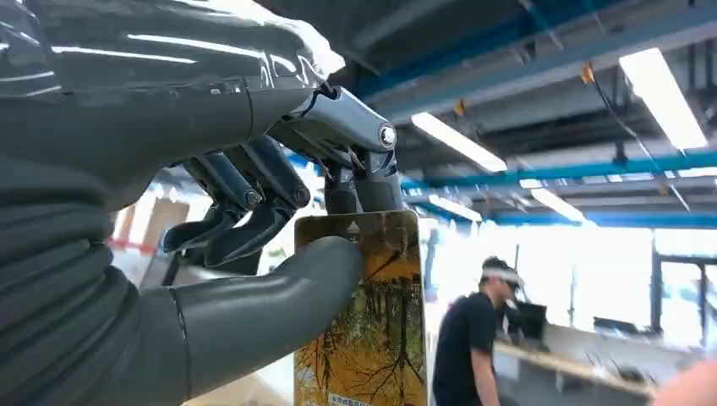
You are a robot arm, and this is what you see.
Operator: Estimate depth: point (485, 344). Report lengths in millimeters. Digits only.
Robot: 1637
